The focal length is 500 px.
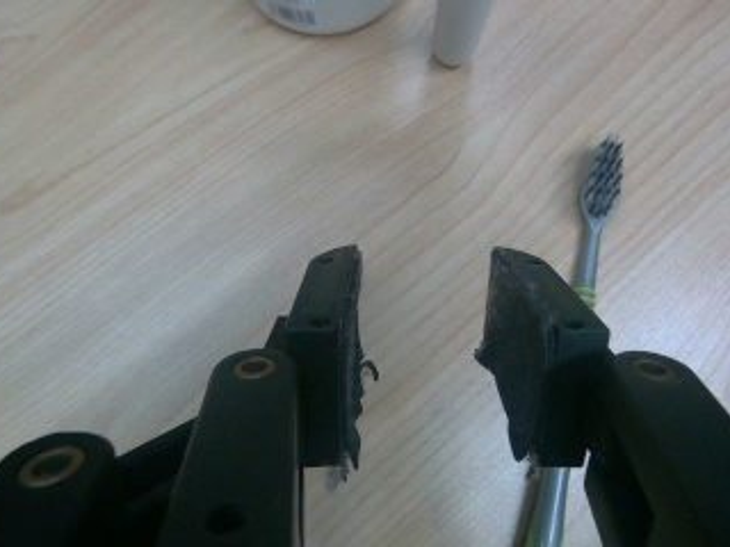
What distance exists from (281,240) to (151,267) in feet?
0.16

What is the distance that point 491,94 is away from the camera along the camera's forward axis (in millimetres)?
196

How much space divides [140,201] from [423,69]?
0.12 meters

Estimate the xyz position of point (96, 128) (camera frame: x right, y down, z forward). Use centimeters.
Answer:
(-10.6, -5.8, 19.9)

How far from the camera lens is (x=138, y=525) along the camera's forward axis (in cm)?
6.2

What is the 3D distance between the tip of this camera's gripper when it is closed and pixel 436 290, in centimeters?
6.9

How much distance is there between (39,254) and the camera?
0.620 ft

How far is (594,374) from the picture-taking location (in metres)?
0.07

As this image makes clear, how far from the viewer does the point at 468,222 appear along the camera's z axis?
0.19m

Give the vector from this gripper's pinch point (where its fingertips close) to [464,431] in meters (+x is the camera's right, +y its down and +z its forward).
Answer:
(0.022, 0.047, 0.057)

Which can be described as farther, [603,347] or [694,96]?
[694,96]

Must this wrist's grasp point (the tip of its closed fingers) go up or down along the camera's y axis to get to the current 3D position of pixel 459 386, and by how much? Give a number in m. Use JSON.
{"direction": "down", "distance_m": 0.032}

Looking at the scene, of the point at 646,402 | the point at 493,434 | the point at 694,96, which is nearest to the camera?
the point at 646,402

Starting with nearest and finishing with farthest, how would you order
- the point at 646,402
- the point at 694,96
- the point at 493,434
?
the point at 646,402, the point at 493,434, the point at 694,96

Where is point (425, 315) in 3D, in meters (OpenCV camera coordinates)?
(0.022, 0.015, 0.179)

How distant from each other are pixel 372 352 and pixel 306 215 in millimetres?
57

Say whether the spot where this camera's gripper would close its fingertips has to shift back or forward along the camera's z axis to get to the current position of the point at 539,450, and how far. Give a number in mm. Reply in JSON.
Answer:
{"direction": "back", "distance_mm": 33}

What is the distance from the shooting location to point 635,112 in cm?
19.3

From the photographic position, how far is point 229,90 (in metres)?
0.20

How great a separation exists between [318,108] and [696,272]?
157 mm

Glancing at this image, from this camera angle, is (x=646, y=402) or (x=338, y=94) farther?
(x=338, y=94)

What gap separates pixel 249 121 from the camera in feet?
0.65

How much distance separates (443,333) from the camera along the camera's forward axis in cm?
17.7

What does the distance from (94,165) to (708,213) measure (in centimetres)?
23.7

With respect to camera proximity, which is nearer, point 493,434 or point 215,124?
point 493,434

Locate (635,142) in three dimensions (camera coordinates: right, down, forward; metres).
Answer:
(0.106, -0.052, 0.190)

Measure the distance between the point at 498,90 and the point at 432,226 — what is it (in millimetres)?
64
